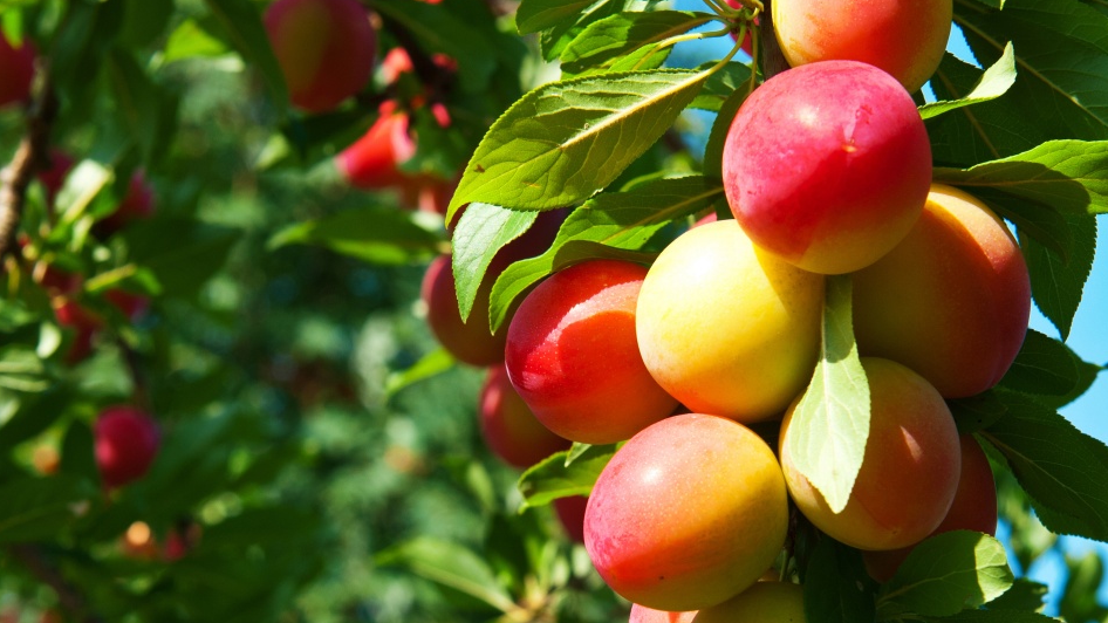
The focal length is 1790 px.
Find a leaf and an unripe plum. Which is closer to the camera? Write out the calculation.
Leaf: at (573, 138), depth ≈ 35.2 cm
Unripe plum: at (827, 165), depth ≈ 31.4 cm
Depths: 31.4 < 35.2
Closer: unripe plum
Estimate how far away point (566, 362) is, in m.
0.354
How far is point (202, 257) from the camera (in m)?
0.691
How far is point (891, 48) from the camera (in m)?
0.343
